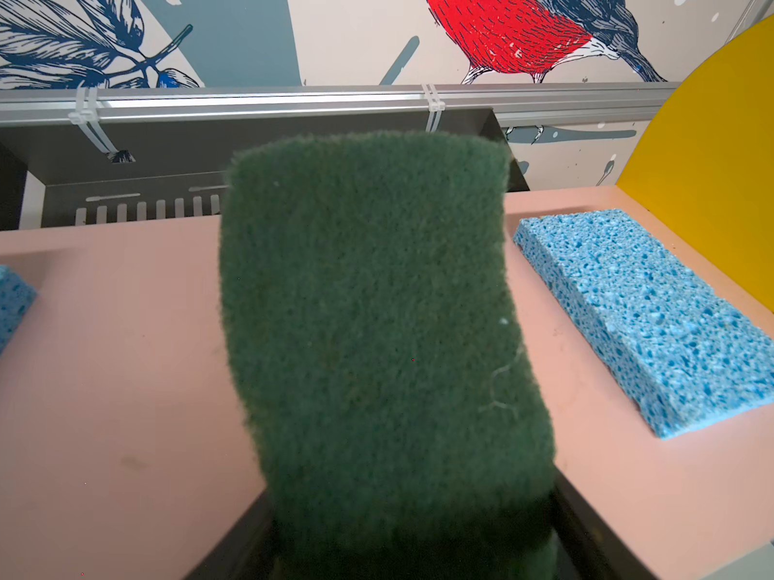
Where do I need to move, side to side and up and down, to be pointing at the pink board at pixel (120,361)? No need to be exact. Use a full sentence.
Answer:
The end effector points straight at the pink board at pixel (120,361) after shifting 114 millimeters left and 7 millimeters up.
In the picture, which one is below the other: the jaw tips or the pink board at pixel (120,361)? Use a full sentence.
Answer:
In the picture, the jaw tips are below the pink board at pixel (120,361).
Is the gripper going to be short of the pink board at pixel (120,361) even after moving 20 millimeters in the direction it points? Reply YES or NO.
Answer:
YES.
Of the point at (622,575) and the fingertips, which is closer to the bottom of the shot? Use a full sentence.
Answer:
The point at (622,575) is nearer the bottom of the shot than the fingertips.
